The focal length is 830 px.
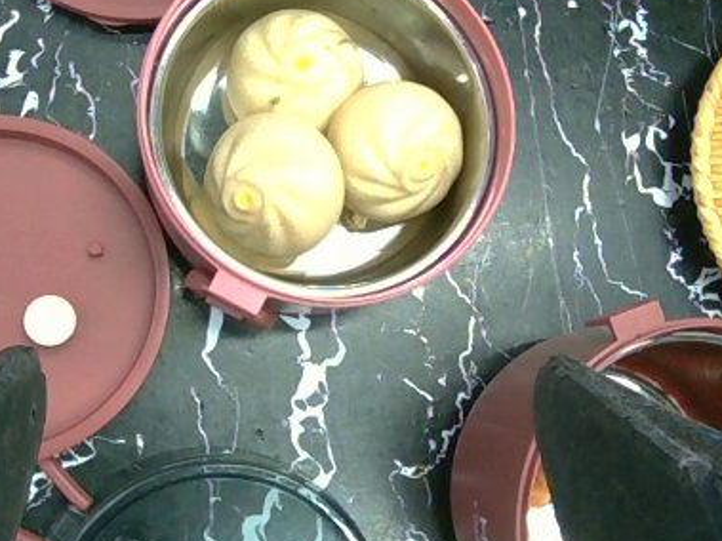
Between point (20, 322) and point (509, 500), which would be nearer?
point (509, 500)

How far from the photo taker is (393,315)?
0.37 m

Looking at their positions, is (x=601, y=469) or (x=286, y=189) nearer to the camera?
(x=601, y=469)

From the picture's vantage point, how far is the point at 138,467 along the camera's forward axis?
344mm

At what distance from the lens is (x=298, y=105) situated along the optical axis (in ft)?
1.10

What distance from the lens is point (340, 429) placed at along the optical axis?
1.195ft

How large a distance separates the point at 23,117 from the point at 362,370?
185 millimetres

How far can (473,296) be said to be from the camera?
0.38 metres

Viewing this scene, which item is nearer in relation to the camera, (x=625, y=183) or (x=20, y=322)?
(x=20, y=322)

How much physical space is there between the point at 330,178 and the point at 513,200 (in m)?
0.11

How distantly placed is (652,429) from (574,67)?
1.081 ft

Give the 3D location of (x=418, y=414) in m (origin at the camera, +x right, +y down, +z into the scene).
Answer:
(0.025, 0.064, 0.373)

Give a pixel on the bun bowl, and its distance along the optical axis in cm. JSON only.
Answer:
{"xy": [345, 296], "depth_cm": 30.5}

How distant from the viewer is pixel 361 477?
0.36 metres

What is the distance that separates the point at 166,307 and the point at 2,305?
0.07m

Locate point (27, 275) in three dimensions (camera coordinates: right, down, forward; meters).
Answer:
(-0.141, 0.002, 0.337)

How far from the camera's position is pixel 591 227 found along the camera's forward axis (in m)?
0.40

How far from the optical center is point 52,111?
0.35 meters
